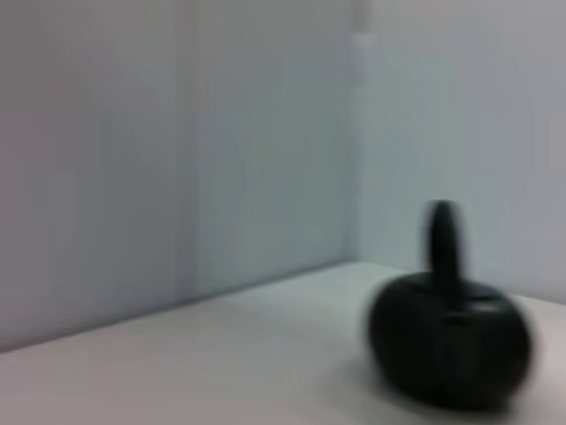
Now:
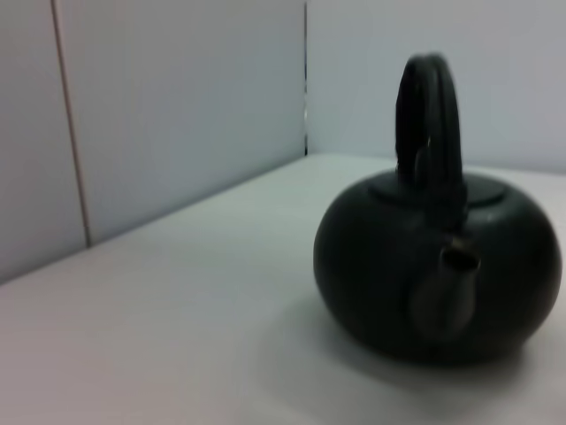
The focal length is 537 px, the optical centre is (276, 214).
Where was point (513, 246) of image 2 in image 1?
[498, 328]
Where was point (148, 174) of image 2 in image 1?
[232, 256]
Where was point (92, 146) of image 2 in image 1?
[201, 230]
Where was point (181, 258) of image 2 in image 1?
[255, 321]
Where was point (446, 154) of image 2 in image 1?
[457, 263]
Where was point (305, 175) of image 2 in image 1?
[348, 275]
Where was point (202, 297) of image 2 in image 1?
[273, 348]
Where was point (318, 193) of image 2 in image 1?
[359, 290]
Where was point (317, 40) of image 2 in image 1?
[368, 169]
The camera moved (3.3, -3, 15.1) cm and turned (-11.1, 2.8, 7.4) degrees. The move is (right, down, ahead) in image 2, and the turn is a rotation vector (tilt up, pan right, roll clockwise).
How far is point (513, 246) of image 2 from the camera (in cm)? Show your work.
In image 1: (498, 328)
Lens distortion: small
With the camera's turn undone = (498, 328) rotated by (11.1, -2.8, -7.4) degrees = (470, 195)
Shift in y = 195 - 246 = -51 px
Pixels from centre = 195 - 214 = -19 px
Depth = (focal length * move down - pixels from centre * move ahead) / shift = (537 * (-3) - (-19) * 15.1) / (-51) = (-1611 - (-286.9)) / (-51) = -1324.1 / (-51) = 26.0 cm
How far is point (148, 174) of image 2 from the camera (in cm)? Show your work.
In image 1: (232, 256)
Lens distortion: small
With the camera's turn undone = (232, 256) rotated by (11.1, -2.8, -7.4) degrees = (204, 159)
Shift in x = 204 - 148 = 56 px
Pixels from centre = 204 - 276 = -72 px
Depth = (focal length * move right - pixels from centre * move ahead) / shift = (537 * 3.3 - (-72) * 15.1) / 56 = (1772.1 - (-1087.2)) / 56 = 2859.3 / 56 = 51.1 cm
